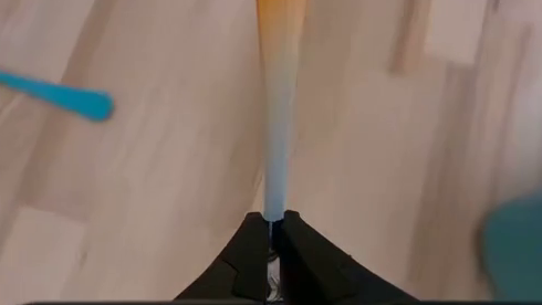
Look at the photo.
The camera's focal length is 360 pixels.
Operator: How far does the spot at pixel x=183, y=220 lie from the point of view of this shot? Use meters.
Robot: About 0.217 meters
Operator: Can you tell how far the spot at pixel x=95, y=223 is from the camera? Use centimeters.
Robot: About 20.7 centimeters
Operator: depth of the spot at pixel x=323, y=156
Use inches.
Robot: About 9.6 inches
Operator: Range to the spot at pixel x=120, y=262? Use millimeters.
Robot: About 205 millimeters
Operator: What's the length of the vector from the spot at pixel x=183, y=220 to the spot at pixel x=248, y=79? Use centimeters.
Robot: About 10.3 centimeters
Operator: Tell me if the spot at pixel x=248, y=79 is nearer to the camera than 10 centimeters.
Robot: No
